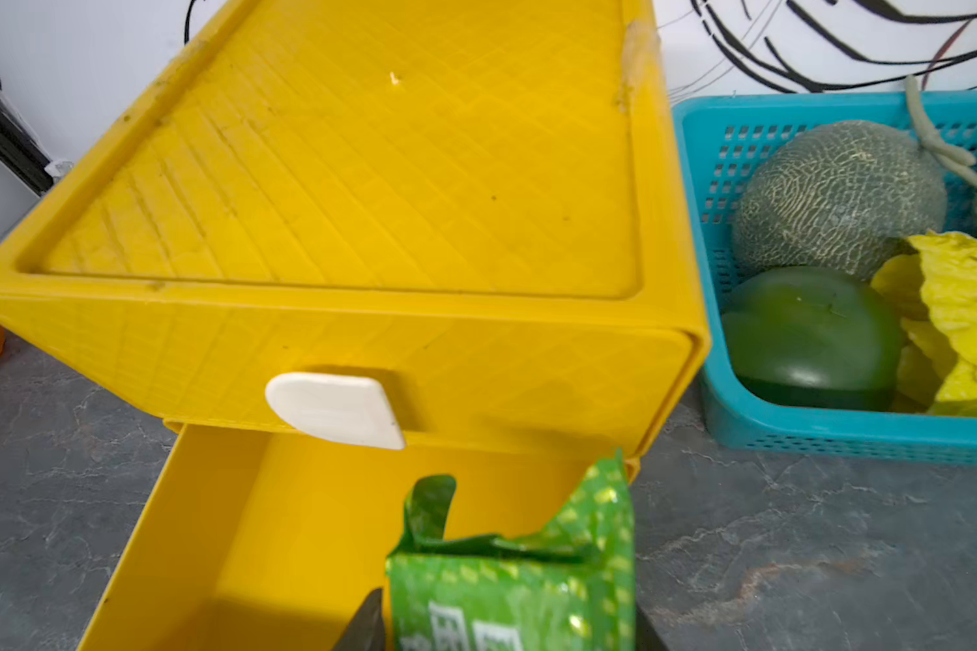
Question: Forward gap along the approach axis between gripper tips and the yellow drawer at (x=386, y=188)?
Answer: approximately 2.7 inches

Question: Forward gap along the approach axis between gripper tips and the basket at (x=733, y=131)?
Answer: approximately 12.6 inches

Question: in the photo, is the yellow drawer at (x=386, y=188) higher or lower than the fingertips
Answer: higher

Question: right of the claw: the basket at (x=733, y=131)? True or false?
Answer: true

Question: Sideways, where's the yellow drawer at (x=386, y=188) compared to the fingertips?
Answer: left: 1.3 inches

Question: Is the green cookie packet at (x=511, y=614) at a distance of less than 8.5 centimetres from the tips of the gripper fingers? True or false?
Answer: true

